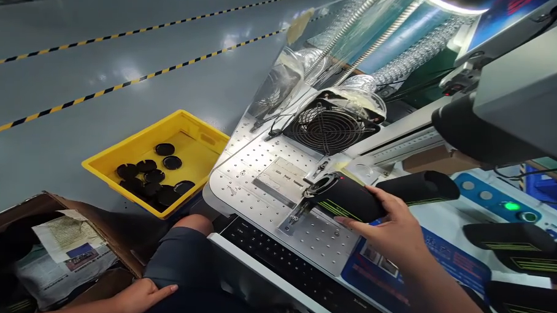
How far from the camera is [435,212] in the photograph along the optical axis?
25.59 inches

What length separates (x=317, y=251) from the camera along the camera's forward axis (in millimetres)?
399

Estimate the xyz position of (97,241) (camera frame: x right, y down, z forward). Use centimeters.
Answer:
(-43.0, 27.2, 34.4)

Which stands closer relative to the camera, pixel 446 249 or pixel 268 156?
pixel 268 156

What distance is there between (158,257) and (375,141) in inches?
28.00

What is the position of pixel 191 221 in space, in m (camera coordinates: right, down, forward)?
(-0.267, 0.272, 0.542)

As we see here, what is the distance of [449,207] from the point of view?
687mm

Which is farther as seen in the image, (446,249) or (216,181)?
(446,249)

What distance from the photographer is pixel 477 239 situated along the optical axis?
0.652 meters

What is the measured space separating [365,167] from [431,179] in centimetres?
12.4

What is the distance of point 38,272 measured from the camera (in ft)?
1.214

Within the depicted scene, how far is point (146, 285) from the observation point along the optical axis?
315 millimetres

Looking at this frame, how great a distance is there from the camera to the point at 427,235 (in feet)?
1.928

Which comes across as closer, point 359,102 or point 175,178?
point 359,102

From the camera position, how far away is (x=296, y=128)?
535 mm

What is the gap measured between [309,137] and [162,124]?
0.550 metres

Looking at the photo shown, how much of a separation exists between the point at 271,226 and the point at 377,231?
0.166 m

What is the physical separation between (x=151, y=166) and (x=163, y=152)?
0.337 ft

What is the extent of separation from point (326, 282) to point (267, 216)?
0.747 ft

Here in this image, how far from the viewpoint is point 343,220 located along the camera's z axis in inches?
15.45

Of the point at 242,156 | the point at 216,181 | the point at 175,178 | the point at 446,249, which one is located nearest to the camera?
the point at 216,181

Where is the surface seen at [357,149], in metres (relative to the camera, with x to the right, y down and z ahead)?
(0.203, -0.021, 0.642)

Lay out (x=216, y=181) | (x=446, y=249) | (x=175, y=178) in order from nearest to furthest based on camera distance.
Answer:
(x=216, y=181) → (x=446, y=249) → (x=175, y=178)
